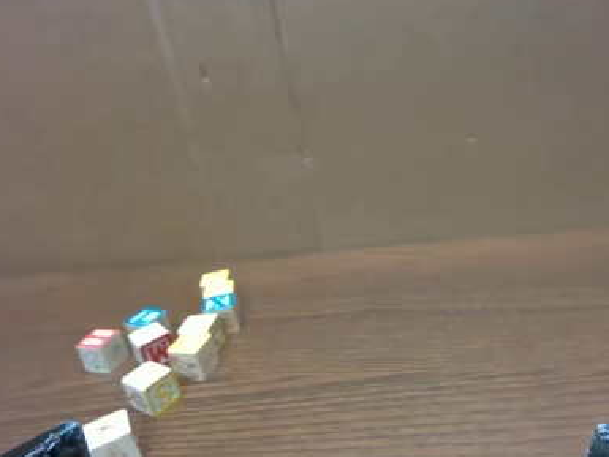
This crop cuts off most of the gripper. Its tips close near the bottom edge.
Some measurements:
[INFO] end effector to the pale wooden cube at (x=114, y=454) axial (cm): 19.5
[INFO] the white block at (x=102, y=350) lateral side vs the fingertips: left
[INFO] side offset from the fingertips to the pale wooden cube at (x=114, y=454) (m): left 0.154
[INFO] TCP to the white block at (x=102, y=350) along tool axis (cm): 32.2
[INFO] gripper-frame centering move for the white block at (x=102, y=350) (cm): left 21.6 and down 19.7
